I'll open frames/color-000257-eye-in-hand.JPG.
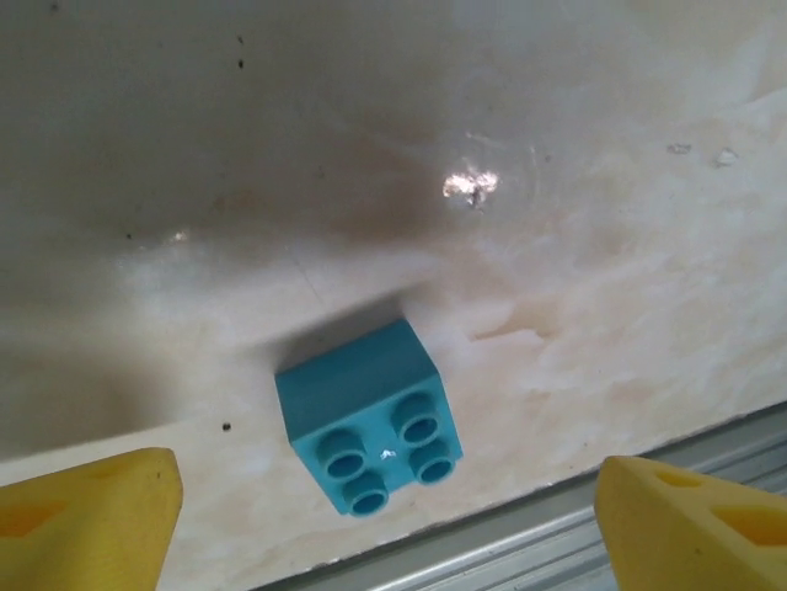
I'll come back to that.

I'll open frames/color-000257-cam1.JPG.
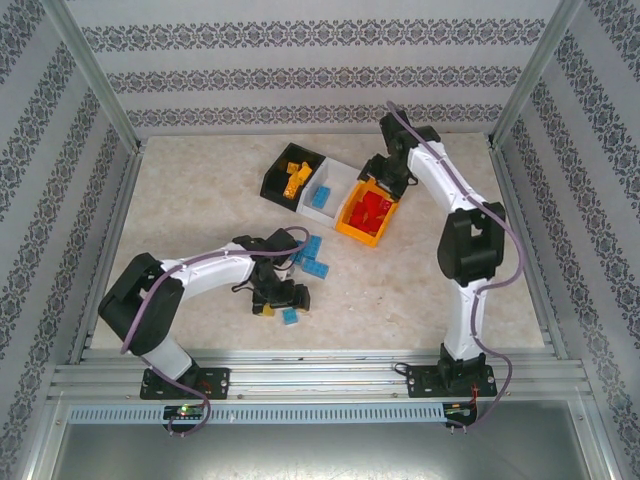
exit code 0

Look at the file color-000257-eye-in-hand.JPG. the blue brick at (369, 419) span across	3.1 centimeters
